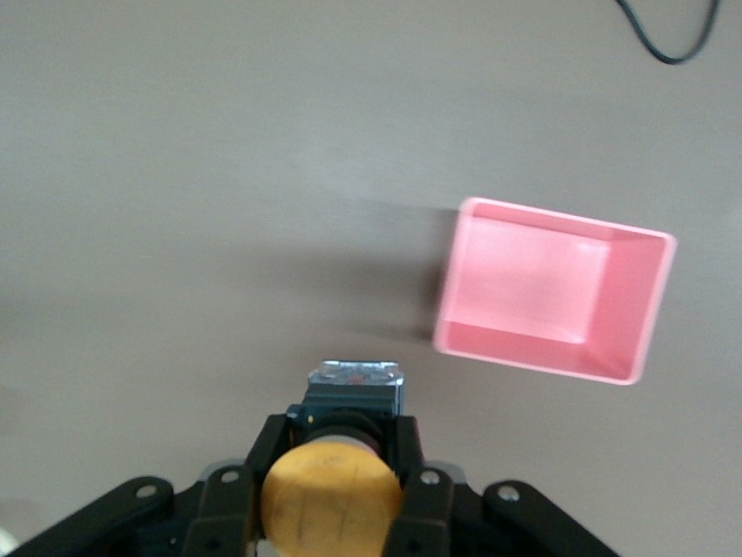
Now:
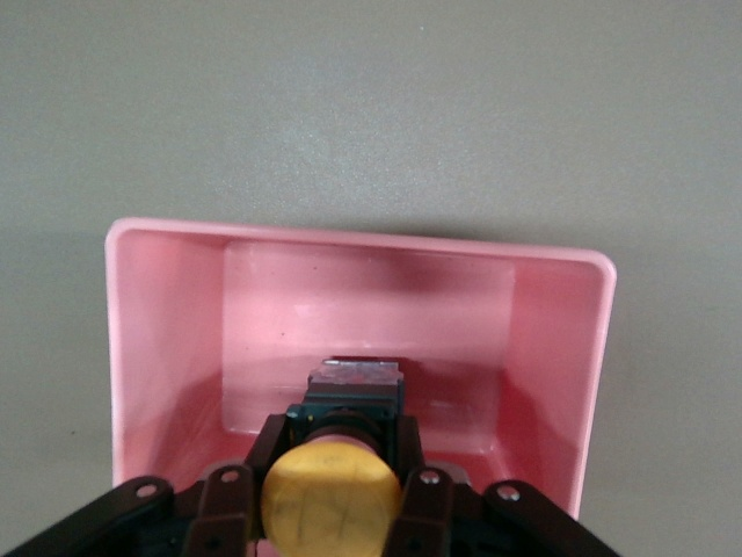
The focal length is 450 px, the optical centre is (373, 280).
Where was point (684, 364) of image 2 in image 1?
[685, 304]
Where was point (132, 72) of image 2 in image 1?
[422, 117]
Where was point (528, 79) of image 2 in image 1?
[624, 147]
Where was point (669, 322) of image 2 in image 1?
[680, 280]
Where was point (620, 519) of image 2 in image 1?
[642, 387]
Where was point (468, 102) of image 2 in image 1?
[593, 155]
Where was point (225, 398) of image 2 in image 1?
[441, 298]
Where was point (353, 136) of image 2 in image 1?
[532, 165]
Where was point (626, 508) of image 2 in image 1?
[646, 381]
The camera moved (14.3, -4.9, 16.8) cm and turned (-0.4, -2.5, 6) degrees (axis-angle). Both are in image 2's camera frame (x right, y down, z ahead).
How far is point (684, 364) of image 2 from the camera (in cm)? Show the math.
Same point in image 1: (685, 304)
Lens distortion: small
With the camera's turn undone = (685, 304) rotated by (0.4, 2.5, -6) degrees = (716, 267)
Shift in y = 267 − 364 = -97 px
Pixels from centre = 267 − 280 = -13 px
Depth = (focal length × move down − pixels from centre × move ahead) ÷ shift = (450 × (-4.9) − (-13) × 16.8) ÷ (-97) = (-2205 − (-218.4)) ÷ (-97) = -1986.6 ÷ (-97) = 20.5 cm
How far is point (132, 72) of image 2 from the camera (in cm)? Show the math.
Same point in image 1: (422, 117)
Lens distortion: small
With the camera's turn undone = (422, 117) rotated by (0.4, 2.5, -6) degrees = (424, 107)
Shift in x = 424 − 132 = 292 px
Pixels from centre = 424 − 373 = 51 px
Depth = (focal length × move right − pixels from centre × move ahead) ÷ shift = (450 × 14.3 − 51 × 16.8) ÷ 292 = (6435 − 856.8) ÷ 292 = 5578.2 ÷ 292 = 19.1 cm
